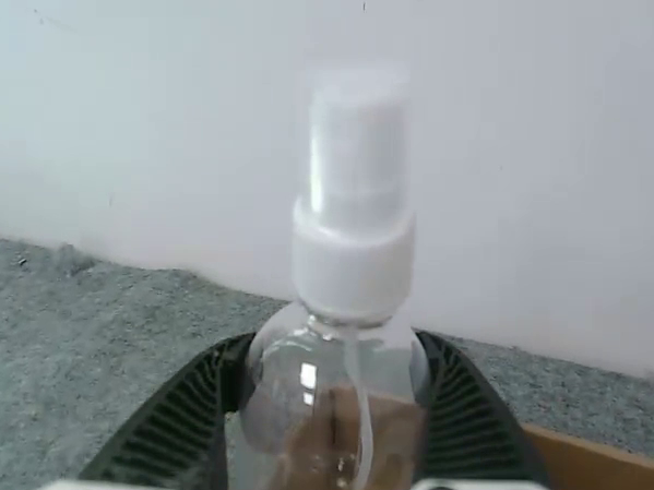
| the spot at x=611, y=362 camera distance | 10.9 in |
| the spot at x=440, y=419 camera distance | 3.7 in |
| the spot at x=632, y=395 camera distance | 10.2 in |
| the spot at x=539, y=415 camera distance | 9.9 in |
| the spot at x=542, y=307 camera distance | 10.9 in |
| the spot at x=88, y=24 camera distance | 12.3 in |
| lens-to-spot at x=55, y=231 distance | 16.7 in |
| dist the spot at x=611, y=362 to the spot at x=55, y=231 | 16.7 in |
